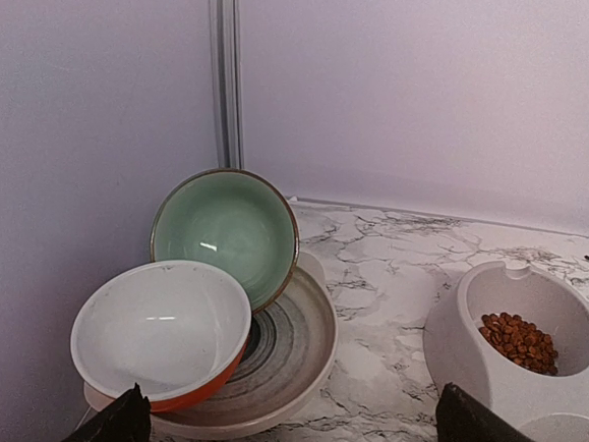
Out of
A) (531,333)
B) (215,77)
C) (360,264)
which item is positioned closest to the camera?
(531,333)

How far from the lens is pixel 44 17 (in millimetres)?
160

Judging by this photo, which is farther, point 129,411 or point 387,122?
point 387,122

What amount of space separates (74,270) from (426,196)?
1.459 feet

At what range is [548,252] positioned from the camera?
14.65 inches

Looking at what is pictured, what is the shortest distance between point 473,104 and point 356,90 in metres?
0.159

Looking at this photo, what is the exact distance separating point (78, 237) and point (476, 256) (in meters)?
0.406

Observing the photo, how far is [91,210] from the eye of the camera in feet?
0.801

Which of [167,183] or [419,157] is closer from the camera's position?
[167,183]

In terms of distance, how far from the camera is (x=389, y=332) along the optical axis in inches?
10.69

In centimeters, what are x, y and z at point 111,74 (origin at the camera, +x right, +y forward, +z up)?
(-15.3, 24.3, 12.4)

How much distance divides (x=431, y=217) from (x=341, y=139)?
0.538 ft

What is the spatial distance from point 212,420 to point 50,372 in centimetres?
13.3

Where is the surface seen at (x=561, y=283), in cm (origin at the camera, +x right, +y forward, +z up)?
(23.9, 24.1, -5.3)

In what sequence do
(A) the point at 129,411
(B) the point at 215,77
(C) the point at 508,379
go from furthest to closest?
(B) the point at 215,77 → (C) the point at 508,379 → (A) the point at 129,411

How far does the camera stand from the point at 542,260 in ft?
1.168

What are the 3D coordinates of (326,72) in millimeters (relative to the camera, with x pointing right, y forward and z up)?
(42, 423, 194)

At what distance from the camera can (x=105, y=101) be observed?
9.55 inches

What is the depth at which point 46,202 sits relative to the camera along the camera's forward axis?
19.6 centimetres

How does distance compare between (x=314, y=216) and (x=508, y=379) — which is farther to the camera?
(x=314, y=216)

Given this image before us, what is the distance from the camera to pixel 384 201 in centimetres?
49.1

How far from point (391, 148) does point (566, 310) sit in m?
0.303

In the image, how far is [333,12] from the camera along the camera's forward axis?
0.382 m
